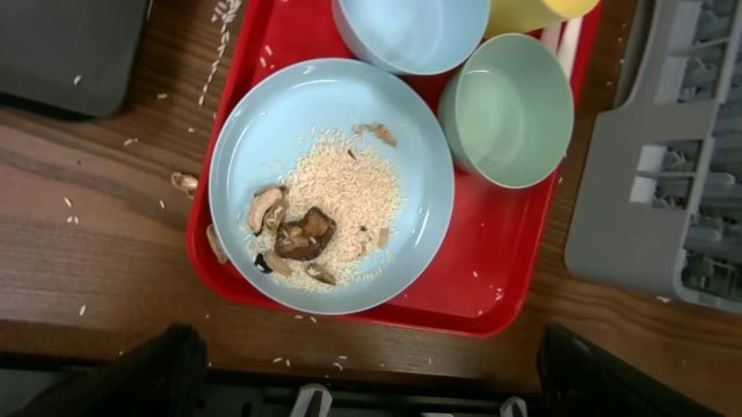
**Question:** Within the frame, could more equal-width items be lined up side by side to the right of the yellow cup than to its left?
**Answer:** no

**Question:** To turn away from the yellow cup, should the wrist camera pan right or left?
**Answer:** left

